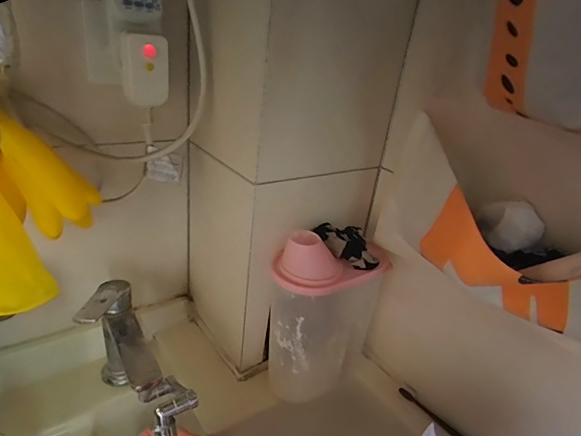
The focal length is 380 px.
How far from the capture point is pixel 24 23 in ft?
1.384

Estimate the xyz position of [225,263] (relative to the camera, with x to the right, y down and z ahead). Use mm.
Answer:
(-102, 71, 598)

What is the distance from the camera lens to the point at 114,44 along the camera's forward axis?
1.339 ft

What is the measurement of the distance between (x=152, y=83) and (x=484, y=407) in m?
0.606

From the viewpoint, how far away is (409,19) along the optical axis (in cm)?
48.2

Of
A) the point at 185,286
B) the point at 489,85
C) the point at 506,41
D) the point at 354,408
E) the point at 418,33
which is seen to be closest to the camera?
the point at 506,41

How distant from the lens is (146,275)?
618 millimetres

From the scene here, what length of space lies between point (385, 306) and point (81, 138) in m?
0.486

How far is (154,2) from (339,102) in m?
0.246

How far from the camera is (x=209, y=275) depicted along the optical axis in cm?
62.9

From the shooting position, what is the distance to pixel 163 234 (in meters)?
0.607

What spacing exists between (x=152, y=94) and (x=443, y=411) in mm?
595

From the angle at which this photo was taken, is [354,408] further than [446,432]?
Yes

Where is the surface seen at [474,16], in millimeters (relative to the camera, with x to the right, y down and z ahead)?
(164, -180, 339)

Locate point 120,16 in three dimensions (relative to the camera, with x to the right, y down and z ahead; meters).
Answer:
(-0.176, -0.209, 0.393)

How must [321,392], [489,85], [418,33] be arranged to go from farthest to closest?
[321,392] > [418,33] > [489,85]

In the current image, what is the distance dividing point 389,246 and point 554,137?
0.225 metres

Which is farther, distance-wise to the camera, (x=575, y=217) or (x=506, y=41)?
(x=575, y=217)

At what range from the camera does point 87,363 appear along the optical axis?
0.579 m

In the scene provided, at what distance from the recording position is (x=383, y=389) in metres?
0.576

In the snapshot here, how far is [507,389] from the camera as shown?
19.97 inches

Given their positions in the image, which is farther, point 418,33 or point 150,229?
point 150,229

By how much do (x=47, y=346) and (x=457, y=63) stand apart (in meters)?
0.660
